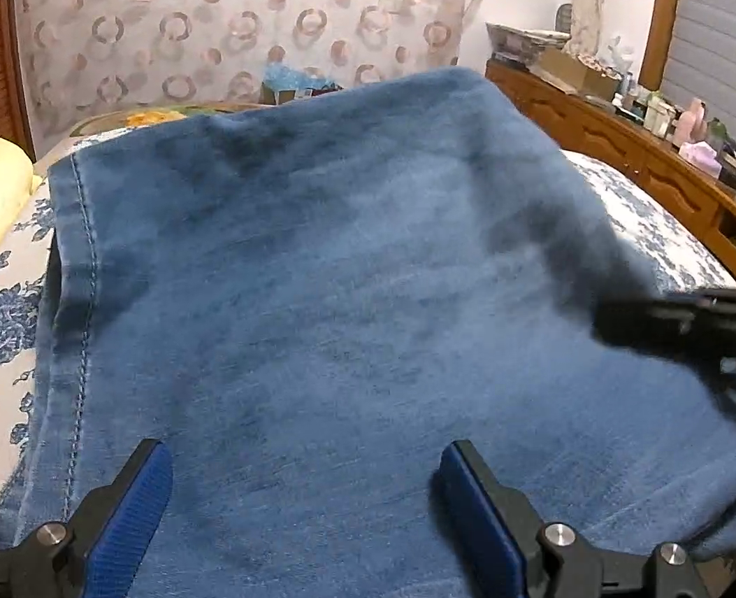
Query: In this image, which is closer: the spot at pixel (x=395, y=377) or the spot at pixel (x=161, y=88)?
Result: the spot at pixel (x=395, y=377)
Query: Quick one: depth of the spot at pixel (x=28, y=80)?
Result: approx. 53.7 in
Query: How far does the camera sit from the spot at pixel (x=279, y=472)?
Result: approx. 4.2 in
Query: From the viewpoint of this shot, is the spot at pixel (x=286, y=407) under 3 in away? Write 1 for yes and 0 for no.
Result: 0
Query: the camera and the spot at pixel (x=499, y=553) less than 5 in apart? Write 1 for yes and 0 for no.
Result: 1
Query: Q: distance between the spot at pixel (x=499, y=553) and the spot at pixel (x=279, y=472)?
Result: approx. 2.4 in
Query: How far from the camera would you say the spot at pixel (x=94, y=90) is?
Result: approx. 60.5 in
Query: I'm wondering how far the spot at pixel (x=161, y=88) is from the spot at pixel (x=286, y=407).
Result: approx. 80.8 in
